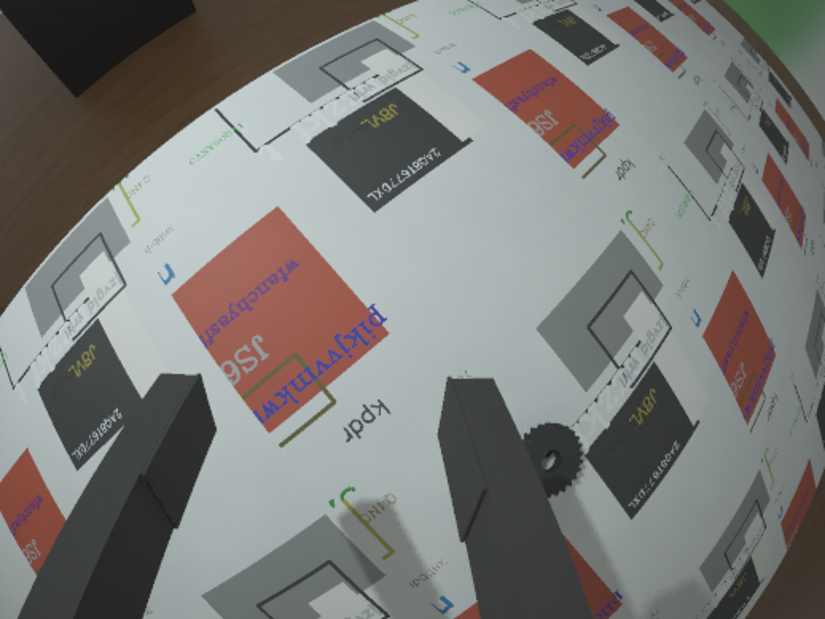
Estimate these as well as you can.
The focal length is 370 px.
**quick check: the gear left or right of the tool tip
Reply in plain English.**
The side of the gripper that the gear is on is the right.

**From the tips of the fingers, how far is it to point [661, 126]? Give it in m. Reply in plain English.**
The separation between the fingertips and point [661, 126] measures 0.322 m.

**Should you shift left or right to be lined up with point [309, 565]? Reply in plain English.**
Measured against the claw, point [309, 565] lies left.

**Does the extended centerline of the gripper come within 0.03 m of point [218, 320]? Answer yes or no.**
no

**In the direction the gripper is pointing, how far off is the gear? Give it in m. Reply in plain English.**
For the fingertips to be even with the gear, the arm must advance 0.031 m.

